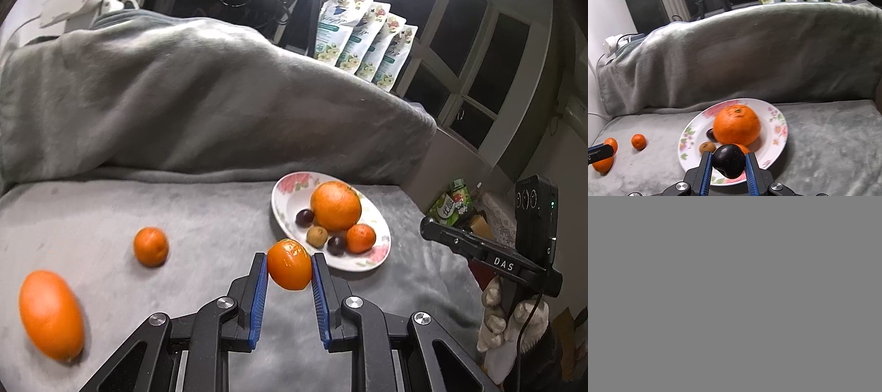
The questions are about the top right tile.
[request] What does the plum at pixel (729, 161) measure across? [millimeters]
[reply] Around 27 mm
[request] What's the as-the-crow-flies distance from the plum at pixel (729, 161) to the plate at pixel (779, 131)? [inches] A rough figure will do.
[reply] Around 5 in
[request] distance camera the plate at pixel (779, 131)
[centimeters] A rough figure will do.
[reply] Around 22 cm
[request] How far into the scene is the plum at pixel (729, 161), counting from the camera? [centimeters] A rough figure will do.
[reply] Around 11 cm
